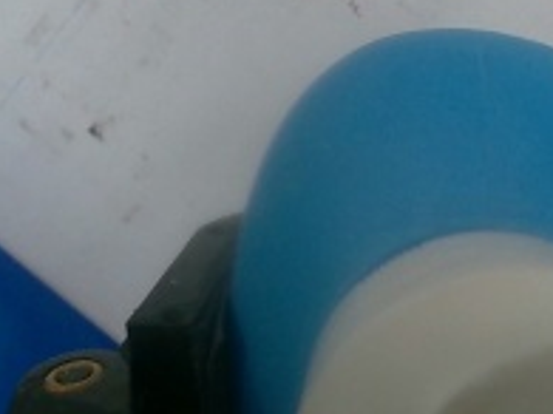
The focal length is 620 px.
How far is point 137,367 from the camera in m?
0.08

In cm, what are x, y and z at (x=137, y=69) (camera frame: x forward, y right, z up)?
(29.4, -6.2, 6.3)

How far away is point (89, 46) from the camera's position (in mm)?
296

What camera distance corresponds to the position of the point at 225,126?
0.29 m

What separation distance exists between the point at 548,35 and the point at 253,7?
0.13 metres

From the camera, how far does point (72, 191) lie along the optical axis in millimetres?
309

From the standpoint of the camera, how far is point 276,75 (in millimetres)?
286

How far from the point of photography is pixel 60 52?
0.30 m

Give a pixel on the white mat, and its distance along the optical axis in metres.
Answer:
(194,43), 0.289 metres

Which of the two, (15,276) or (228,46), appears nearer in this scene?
(228,46)

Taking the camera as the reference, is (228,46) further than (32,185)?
No

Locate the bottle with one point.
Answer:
(460, 182)

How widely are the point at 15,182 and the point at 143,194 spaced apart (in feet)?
0.20

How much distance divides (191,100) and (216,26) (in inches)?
1.39

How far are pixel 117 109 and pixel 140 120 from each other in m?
0.01

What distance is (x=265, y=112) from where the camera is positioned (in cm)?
29.0

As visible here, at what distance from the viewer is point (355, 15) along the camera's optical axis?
276 mm

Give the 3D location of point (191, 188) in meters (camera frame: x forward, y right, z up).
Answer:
(0.301, -0.039, 0.009)
